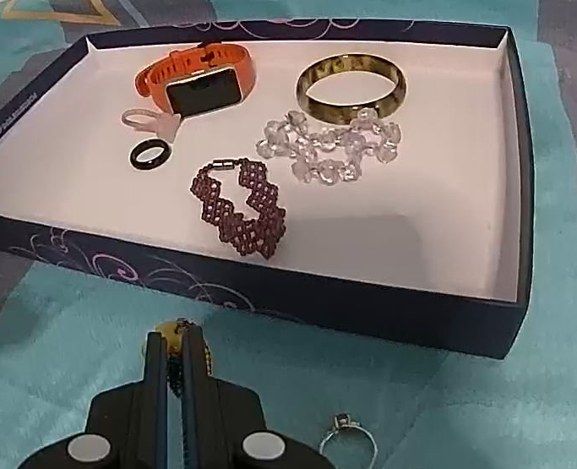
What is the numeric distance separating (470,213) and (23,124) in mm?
270

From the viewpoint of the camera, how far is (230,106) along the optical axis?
291mm

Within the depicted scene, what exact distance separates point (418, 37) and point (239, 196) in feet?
0.473

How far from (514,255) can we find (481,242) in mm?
20

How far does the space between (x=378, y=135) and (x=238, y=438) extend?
191 mm

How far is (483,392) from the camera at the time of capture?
0.159 meters

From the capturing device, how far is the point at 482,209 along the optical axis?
0.697 feet

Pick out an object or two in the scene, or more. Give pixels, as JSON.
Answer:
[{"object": "silver ring", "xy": [348, 439]}]

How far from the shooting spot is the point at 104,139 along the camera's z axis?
0.948 feet

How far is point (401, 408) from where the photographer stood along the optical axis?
0.160m

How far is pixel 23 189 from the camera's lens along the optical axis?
10.61 inches

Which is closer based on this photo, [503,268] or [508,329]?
[508,329]

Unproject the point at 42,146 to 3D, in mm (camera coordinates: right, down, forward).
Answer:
(-152, -56, 294)

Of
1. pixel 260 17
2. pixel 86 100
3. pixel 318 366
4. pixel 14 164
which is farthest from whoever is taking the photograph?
pixel 260 17

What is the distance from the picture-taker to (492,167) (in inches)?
8.99

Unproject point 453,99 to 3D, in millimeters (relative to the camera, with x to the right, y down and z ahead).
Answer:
(92, -71, 267)

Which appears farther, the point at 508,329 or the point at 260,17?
the point at 260,17

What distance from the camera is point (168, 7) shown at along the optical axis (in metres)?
0.394
